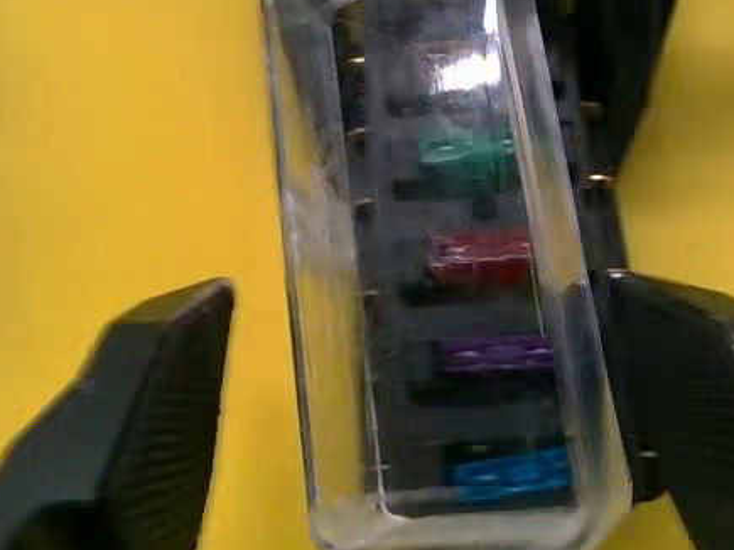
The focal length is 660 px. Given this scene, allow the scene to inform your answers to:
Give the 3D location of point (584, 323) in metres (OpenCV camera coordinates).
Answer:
(0.035, 0.008, 0.106)

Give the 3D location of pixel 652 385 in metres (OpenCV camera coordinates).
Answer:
(0.040, 0.016, 0.093)

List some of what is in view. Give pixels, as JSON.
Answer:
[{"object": "clear cover", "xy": [415, 225]}]

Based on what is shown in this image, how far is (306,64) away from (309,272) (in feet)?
0.126

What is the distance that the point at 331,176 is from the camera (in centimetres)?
11.5

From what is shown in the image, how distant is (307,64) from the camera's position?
0.118 meters

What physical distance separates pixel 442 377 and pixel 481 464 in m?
0.014

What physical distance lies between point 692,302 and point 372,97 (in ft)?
0.207

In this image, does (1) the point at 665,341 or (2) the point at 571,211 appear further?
(2) the point at 571,211

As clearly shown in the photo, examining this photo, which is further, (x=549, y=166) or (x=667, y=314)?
(x=549, y=166)

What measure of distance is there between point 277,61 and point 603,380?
77mm

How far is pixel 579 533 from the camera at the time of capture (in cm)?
9.4

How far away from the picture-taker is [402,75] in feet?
0.375

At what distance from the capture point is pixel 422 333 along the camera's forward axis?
107 mm

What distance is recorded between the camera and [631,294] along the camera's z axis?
0.098 m

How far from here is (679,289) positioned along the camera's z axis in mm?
92

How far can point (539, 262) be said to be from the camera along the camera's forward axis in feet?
0.338
